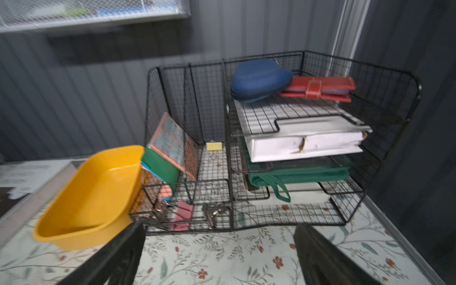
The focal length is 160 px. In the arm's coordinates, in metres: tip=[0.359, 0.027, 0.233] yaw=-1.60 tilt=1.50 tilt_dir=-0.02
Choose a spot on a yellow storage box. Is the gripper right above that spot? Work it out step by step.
Yellow storage box: at (86, 217)
Spot straight below the gripper: below the picture
Offset right in the picture ≈ -0.332 m
Offset up in the picture ≈ 0.173 m
Picture right, in the arm's axes = (cos(yaw), sin(yaw)) = (cos(-1.60), sin(-1.60)) = (-0.029, -1.000)
Picture up, in the arm's axes = (-sin(yaw), cos(yaw)) = (1.000, -0.029)
Move = offset right × picture right + offset up × picture up = -0.332 × (-0.029, -1.000) + 0.173 × (1.000, -0.029) = (0.183, 0.327) m
Target = tip + move = (0.359, 0.027) + (0.183, 0.327) = (0.542, 0.354) m
Distance to move = √(0.183² + 0.327²) = 0.375 m
Lined up (within 0.02 m)? 0.375 ≥ 0.02, so no
